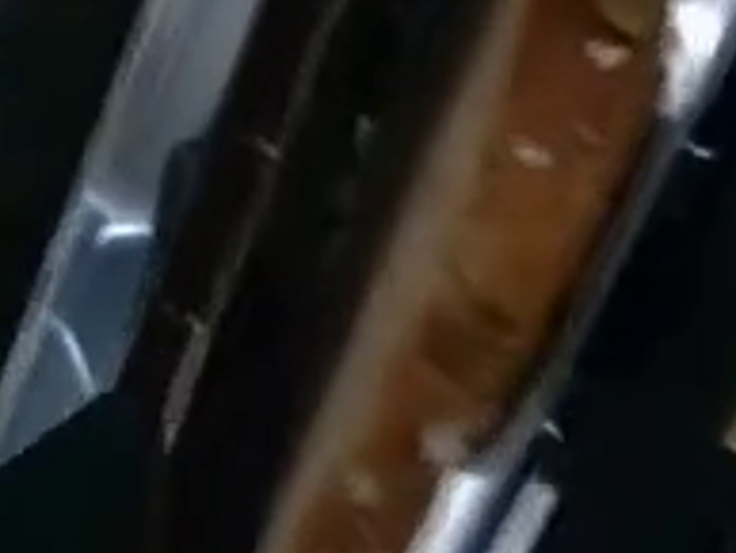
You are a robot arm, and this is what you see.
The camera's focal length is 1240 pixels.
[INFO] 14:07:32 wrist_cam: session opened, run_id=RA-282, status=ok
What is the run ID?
The run ID is RA-282.
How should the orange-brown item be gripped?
Gently, without squeezing hard
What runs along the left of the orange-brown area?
A pale beige strip
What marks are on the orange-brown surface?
Small pale spots
Quick check: how far is the point seen at <493, 268> from the spot at pixel <173, 13>? (in cm) Round it.
~4 centimeters.
